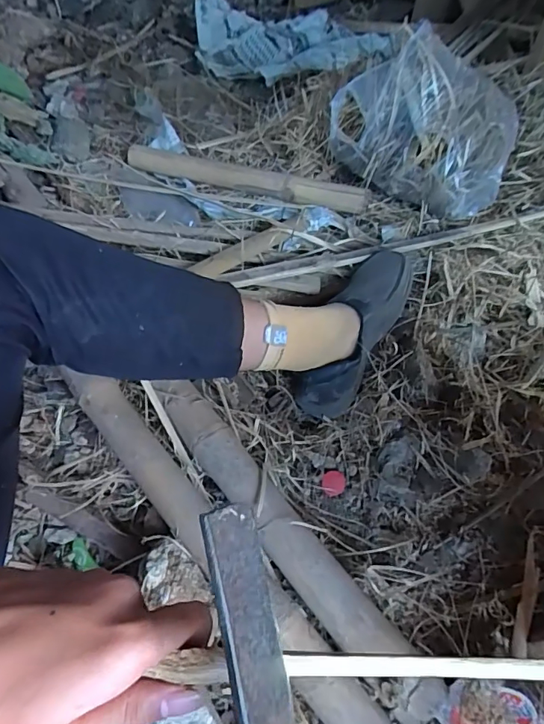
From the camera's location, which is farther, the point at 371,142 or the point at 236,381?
the point at 371,142

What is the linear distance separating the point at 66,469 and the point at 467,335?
0.57 metres

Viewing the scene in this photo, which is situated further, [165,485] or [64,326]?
[165,485]

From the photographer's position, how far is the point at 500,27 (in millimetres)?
1163

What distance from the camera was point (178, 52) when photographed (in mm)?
1193

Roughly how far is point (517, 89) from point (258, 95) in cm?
53.5

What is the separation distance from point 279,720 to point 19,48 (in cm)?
141.5

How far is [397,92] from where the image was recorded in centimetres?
72.0

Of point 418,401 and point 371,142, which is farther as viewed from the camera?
point 371,142

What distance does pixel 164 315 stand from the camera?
0.47 metres

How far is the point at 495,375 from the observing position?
669 mm

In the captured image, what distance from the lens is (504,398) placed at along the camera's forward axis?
645 millimetres

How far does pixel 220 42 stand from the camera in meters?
1.15

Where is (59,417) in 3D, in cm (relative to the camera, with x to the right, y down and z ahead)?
(-26.7, 7.0, 59.1)

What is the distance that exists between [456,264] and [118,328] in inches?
19.74

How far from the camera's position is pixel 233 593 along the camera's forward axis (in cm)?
18.4

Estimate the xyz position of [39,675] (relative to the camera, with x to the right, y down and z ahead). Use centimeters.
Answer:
(-8.7, 11.7, 17.5)

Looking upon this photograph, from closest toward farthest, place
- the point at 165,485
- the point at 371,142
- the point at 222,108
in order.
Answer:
the point at 165,485, the point at 371,142, the point at 222,108

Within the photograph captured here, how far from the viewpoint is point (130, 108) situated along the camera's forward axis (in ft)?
3.32

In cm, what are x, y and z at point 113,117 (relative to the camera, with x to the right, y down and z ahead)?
(-33.6, -51.8, 99.4)

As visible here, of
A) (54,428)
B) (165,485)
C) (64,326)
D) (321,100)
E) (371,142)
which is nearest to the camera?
(64,326)

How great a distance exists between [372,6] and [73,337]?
137.8cm

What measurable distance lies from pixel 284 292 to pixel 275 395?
0.499 feet
